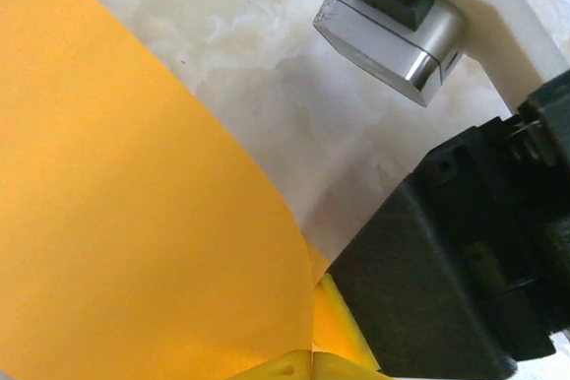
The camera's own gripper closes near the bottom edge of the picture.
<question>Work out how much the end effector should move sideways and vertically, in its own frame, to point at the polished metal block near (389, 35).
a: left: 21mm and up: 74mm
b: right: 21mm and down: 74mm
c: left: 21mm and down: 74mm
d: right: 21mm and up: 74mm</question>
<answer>d</answer>
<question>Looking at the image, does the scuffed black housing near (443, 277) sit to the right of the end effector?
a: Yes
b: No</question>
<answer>a</answer>
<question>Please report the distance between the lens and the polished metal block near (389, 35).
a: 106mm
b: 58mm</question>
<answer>a</answer>
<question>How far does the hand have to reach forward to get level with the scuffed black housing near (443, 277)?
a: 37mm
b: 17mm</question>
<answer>b</answer>
